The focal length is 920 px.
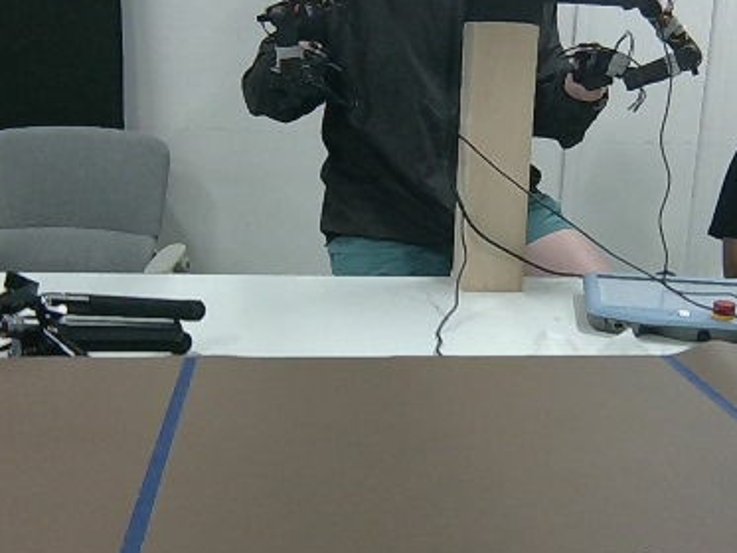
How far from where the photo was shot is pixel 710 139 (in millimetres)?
2736

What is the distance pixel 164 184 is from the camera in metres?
2.287

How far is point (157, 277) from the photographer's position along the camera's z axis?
4.636ft

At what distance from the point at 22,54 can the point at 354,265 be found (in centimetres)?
116.0

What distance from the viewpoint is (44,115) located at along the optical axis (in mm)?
2376

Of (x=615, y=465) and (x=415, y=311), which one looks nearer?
(x=615, y=465)

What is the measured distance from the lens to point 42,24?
232.7 centimetres

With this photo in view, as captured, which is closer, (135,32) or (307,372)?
(307,372)

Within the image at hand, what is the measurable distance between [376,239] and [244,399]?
3.510 feet

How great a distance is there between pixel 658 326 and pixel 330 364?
0.591 meters

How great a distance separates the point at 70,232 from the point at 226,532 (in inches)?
76.64

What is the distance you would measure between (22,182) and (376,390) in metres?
1.851

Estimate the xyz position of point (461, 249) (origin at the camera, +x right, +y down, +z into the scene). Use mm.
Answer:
(141, -40, 1388)

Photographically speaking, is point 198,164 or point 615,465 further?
point 198,164

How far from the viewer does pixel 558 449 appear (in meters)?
0.590

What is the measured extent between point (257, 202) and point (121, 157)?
43.5cm

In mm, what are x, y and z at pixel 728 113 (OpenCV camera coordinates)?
(1088, -494, 2722)

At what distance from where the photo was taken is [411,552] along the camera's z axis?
46.8 cm

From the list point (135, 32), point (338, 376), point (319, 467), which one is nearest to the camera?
point (319, 467)

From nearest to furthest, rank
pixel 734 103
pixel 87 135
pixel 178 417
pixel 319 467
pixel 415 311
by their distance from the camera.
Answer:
pixel 319 467
pixel 178 417
pixel 415 311
pixel 87 135
pixel 734 103

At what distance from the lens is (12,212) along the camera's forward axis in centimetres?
231.8

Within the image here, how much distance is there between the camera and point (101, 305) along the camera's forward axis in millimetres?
974

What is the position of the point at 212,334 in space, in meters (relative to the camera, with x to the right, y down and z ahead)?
(-0.192, 0.072, 1.152)
